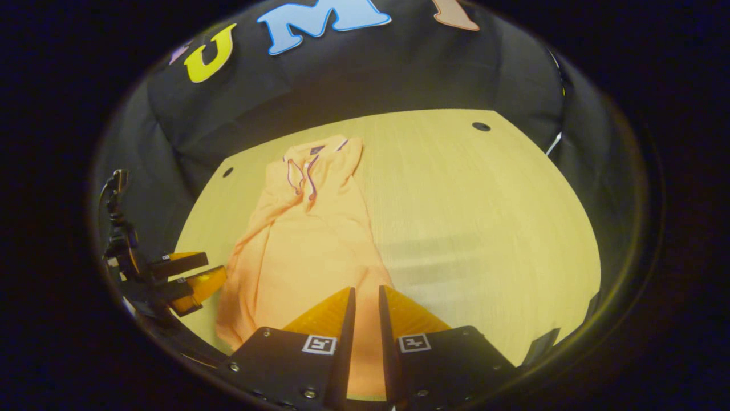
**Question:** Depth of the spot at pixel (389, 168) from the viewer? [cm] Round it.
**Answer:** about 34 centimetres

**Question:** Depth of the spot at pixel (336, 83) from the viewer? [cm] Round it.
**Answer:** about 40 centimetres

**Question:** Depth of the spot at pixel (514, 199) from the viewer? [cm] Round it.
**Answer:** about 23 centimetres

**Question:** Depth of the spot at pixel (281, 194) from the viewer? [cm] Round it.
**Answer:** about 35 centimetres

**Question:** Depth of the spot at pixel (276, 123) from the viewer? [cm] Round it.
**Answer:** about 52 centimetres

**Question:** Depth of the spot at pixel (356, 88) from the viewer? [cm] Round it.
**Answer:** about 42 centimetres

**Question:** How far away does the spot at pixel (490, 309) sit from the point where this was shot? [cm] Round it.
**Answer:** about 15 centimetres

